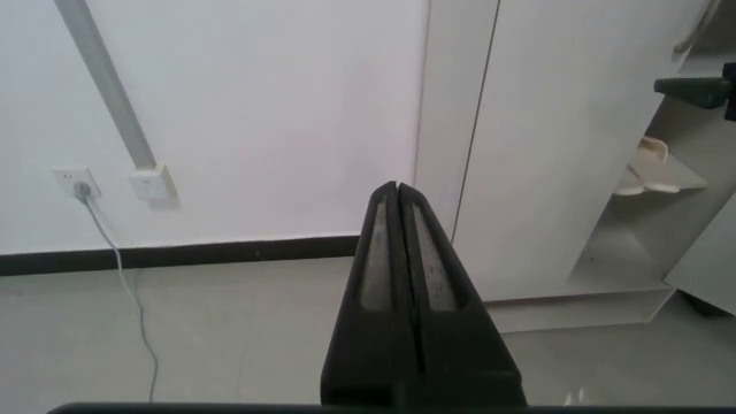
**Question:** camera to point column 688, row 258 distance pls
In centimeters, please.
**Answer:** 61.8

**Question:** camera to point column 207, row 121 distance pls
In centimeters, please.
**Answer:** 64.3

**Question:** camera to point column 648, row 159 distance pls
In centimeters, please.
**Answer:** 62.8

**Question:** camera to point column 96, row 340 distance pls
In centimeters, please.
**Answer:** 72.0

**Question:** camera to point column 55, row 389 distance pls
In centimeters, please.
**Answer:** 65.9

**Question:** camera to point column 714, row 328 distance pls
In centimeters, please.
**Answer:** 77.1

